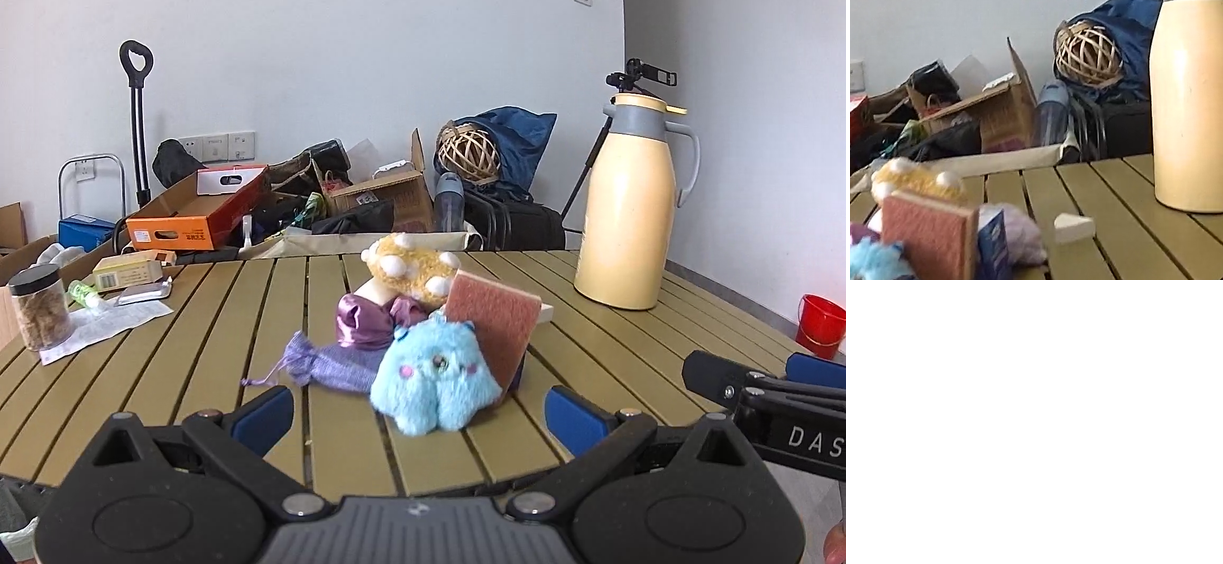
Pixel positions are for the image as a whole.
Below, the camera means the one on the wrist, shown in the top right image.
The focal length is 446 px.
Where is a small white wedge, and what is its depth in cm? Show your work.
Position in the image: (1075, 228)
Edges: (1054, 228), (1095, 228)
Size in the image = 1095 - 1054 = 41 px
Real size ≈ 4.5 cm
Distance = focal length × real size / size in the image = 446 × 4.5 / 41 = 49.0 cm
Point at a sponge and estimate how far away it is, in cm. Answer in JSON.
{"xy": [934, 258], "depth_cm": 31.0}
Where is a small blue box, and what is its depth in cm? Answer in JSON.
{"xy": [994, 261], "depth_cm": 35.1}
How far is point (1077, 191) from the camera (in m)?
0.635
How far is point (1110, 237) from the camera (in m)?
0.478
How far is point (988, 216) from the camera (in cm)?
36.9
